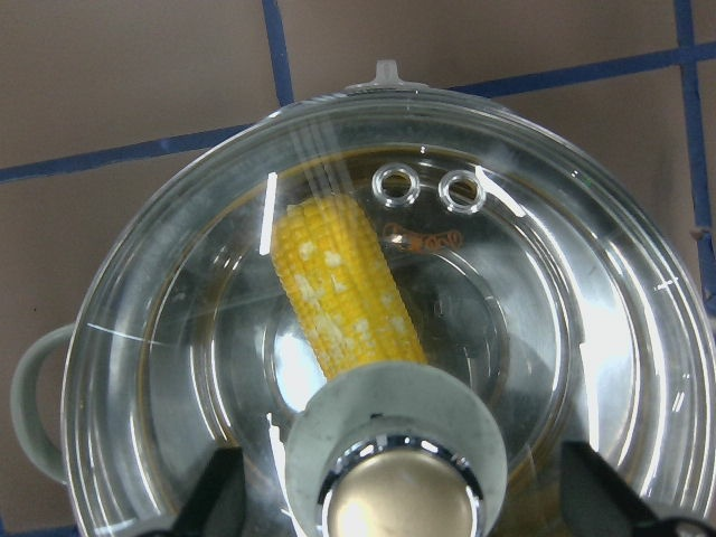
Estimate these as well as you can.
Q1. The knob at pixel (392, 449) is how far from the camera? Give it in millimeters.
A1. About 136 millimeters.

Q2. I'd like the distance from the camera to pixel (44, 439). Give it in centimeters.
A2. About 21.7 centimeters.

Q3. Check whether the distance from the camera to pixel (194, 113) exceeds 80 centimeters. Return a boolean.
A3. False

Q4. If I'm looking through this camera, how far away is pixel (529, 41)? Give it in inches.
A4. About 12.1 inches.

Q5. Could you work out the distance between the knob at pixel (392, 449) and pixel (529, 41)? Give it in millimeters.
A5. About 266 millimeters.

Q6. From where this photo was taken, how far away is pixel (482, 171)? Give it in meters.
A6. About 0.207 meters.

